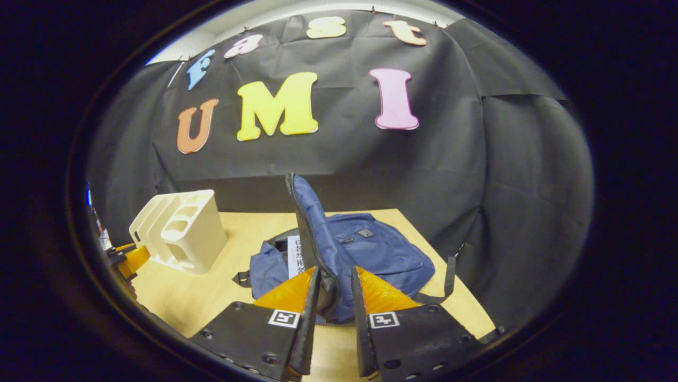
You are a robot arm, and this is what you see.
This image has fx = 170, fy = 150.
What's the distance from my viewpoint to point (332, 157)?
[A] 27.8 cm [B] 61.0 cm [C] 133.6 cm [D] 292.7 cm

B

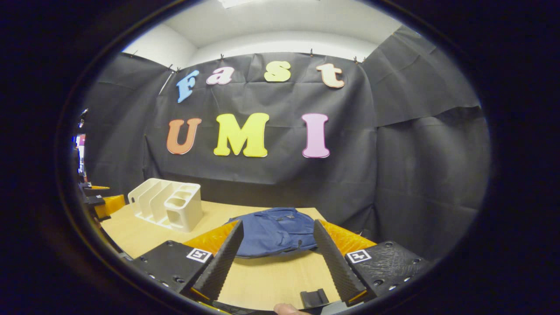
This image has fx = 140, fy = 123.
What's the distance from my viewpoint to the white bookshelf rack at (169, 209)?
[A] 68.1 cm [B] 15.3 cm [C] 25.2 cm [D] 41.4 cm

D

